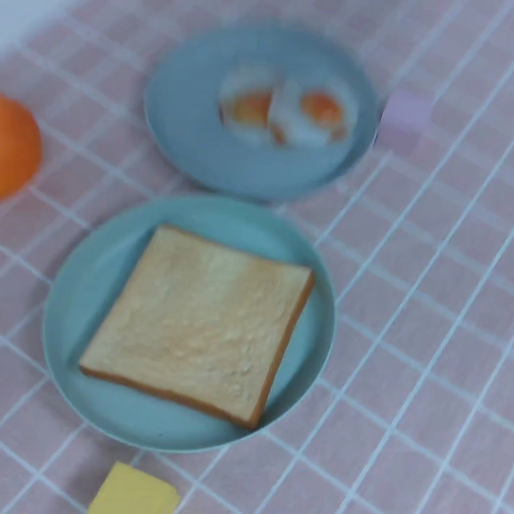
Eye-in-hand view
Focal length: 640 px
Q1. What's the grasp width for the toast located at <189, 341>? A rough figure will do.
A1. approximately 11 centimetres

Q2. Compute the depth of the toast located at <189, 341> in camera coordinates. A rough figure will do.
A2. approximately 41 centimetres

